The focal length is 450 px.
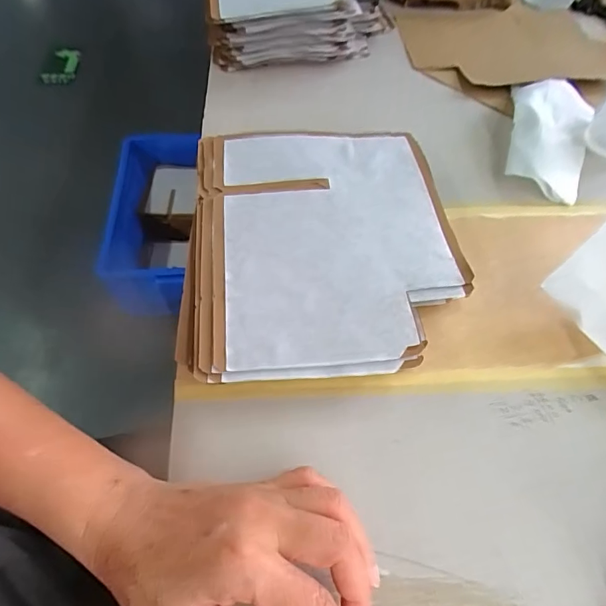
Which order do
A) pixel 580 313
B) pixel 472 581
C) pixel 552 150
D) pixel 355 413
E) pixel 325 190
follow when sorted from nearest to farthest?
pixel 472 581
pixel 355 413
pixel 580 313
pixel 325 190
pixel 552 150

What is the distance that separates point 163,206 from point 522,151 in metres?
1.017

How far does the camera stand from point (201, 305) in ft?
1.075

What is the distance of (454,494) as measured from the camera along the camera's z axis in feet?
0.929

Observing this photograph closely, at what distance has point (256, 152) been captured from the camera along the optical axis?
0.413m

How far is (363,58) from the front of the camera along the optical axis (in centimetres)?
56.1

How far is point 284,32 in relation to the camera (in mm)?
486

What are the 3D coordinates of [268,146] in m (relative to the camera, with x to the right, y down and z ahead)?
(-0.033, -0.146, 0.420)

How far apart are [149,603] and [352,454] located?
0.140 m

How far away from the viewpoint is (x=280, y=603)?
0.198m

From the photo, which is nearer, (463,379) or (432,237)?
(463,379)

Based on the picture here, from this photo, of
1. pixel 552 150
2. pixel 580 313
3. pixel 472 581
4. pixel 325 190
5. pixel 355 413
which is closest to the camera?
pixel 472 581

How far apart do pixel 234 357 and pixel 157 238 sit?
1.055 metres

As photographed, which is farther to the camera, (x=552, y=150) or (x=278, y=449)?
(x=552, y=150)

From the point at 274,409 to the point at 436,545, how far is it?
0.128 meters

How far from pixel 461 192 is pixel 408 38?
280 mm

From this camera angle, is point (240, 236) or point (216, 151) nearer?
point (240, 236)

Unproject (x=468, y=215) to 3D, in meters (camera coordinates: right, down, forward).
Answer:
(0.154, -0.081, 0.418)

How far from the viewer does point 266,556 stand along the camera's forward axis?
206mm

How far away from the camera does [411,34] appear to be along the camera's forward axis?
580 millimetres

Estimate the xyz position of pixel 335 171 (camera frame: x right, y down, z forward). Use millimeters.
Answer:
(29, -118, 403)

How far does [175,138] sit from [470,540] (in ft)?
4.329

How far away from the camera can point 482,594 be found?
0.253 m
